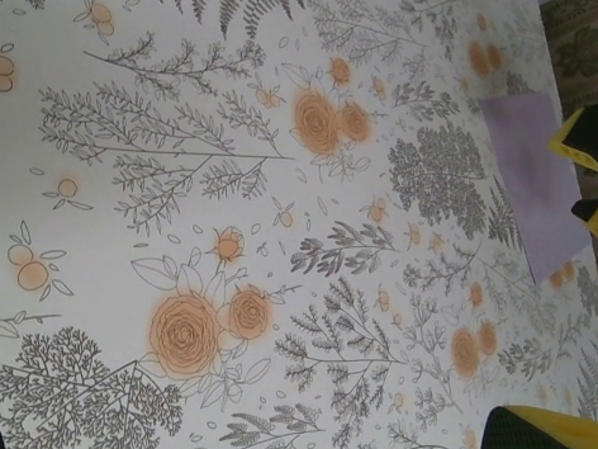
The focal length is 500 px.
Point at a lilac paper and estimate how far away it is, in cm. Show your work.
Position in the image: (540, 183)
Edge pixels: (514, 96), (565, 261)
Size in pixels = √((565 − 514)² + (261 − 96)²) = 173 px
True size ≈ 19.4 cm
Depth = focal length × true size ÷ size in pixels = 500 × 19.4 ÷ 173 = 56.1 cm
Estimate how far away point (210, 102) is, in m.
0.28
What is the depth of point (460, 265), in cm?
41.2
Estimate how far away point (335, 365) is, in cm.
30.3
